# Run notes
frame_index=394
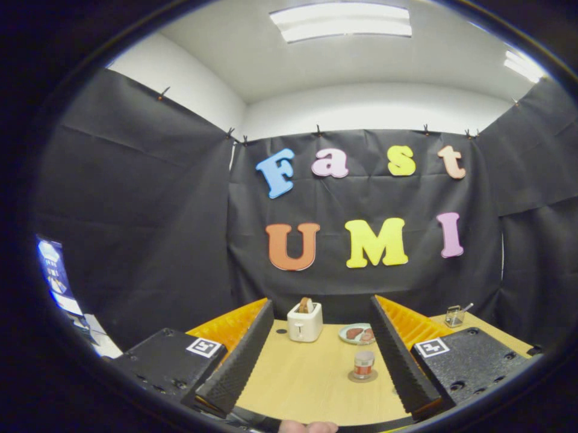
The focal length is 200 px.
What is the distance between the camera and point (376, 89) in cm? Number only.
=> 177.6
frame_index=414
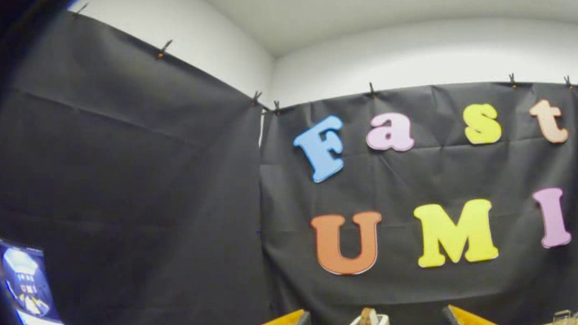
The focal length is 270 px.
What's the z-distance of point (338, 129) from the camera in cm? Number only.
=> 142.7
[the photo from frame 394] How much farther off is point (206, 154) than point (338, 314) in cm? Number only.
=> 22.5
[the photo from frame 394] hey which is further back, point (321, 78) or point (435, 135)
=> point (321, 78)
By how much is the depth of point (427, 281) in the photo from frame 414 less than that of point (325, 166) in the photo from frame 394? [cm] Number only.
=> 37.2
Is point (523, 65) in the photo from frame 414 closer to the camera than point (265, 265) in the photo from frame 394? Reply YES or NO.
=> NO
